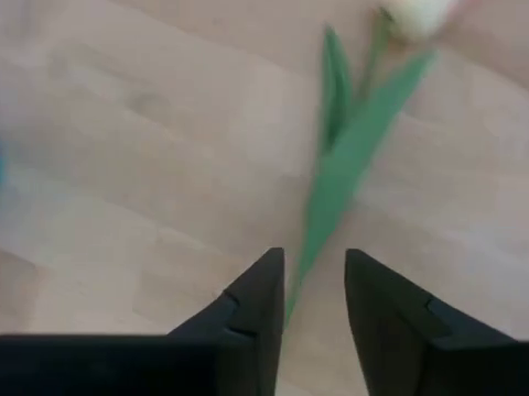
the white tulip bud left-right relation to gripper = Right
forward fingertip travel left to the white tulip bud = 7 cm
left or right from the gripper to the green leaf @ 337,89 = Right
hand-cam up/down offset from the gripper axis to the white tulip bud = Up by 8 cm
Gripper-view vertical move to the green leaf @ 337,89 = Up
